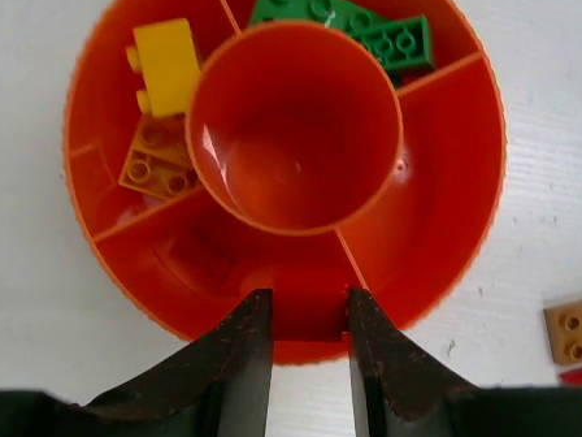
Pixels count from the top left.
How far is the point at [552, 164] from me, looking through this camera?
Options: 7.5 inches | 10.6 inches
10.6 inches
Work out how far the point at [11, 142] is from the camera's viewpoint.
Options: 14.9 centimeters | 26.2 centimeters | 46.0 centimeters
26.2 centimeters
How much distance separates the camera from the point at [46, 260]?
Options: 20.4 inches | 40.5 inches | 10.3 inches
10.3 inches
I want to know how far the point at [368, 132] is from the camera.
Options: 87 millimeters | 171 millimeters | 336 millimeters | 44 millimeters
171 millimeters
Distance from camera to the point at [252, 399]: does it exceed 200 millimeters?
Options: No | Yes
No
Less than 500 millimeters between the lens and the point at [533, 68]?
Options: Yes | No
Yes
